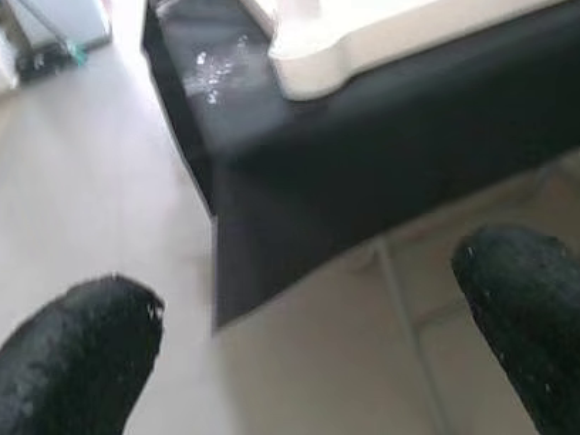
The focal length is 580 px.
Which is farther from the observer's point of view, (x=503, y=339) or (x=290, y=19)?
(x=290, y=19)

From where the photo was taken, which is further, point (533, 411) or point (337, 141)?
point (337, 141)

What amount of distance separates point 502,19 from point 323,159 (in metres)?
0.166

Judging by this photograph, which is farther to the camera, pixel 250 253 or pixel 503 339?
pixel 250 253

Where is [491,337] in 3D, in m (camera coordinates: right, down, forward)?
(0.032, 0.019, 0.093)

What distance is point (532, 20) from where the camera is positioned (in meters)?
0.411

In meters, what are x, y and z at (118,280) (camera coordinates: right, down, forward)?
(-0.029, 0.011, 0.096)

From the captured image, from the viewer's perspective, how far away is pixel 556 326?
7.2 cm

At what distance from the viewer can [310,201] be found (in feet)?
1.299

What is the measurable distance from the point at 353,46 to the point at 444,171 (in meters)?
0.107

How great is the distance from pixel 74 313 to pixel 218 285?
33.0cm

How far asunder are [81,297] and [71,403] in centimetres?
2.0

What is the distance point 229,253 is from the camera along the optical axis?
0.400 metres

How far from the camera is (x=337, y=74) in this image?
0.397m

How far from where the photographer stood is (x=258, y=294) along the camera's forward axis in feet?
1.366

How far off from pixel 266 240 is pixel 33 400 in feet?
1.108

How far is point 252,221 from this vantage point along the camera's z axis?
39.3 cm

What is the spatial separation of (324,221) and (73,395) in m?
0.339

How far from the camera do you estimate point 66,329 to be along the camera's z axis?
7.6 cm

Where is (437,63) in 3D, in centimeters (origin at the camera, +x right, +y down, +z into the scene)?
(10.1, -10.6, 40.2)

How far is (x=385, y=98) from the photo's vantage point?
39.3 centimetres
